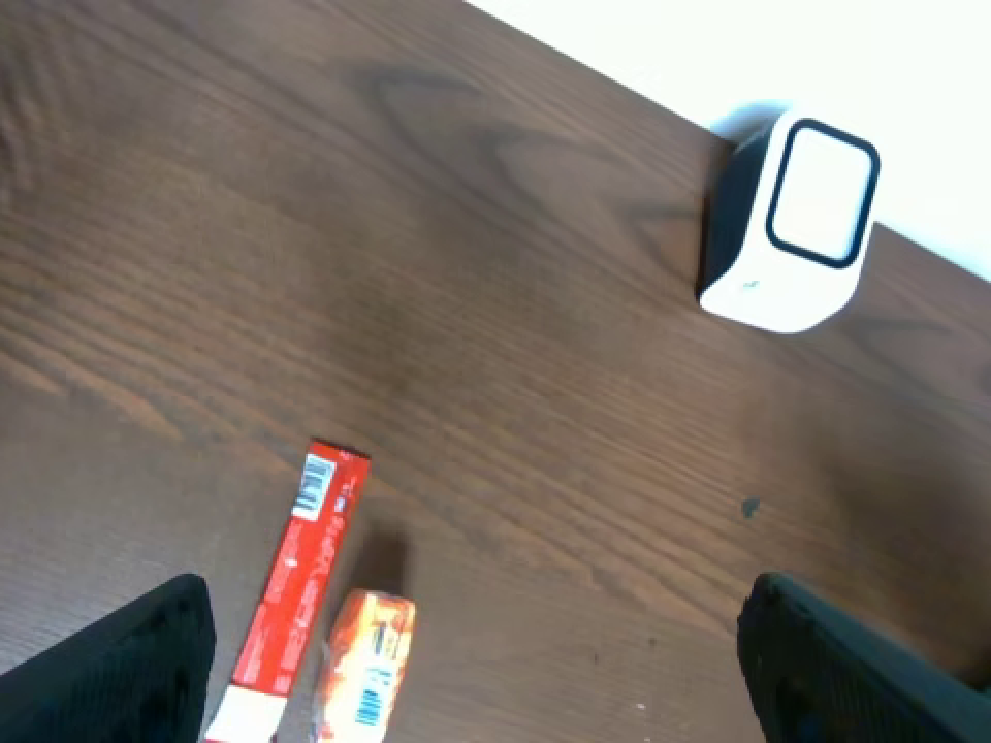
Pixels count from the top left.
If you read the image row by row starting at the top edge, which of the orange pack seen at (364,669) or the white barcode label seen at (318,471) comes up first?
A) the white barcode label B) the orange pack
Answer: A
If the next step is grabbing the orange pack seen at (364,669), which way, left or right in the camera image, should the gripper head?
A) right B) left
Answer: B
